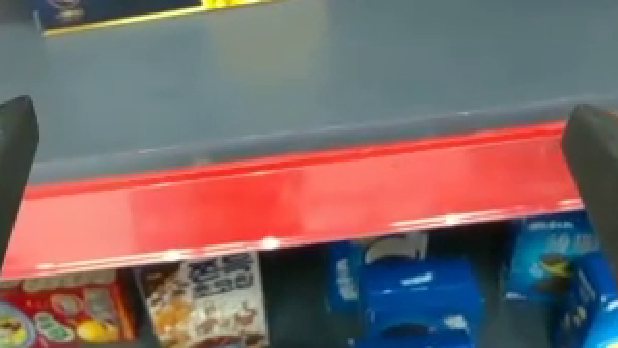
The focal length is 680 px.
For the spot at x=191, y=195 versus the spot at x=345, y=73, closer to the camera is the spot at x=191, y=195.
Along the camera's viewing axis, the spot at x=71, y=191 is 0.263 m out.
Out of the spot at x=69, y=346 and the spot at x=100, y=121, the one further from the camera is the spot at x=69, y=346.
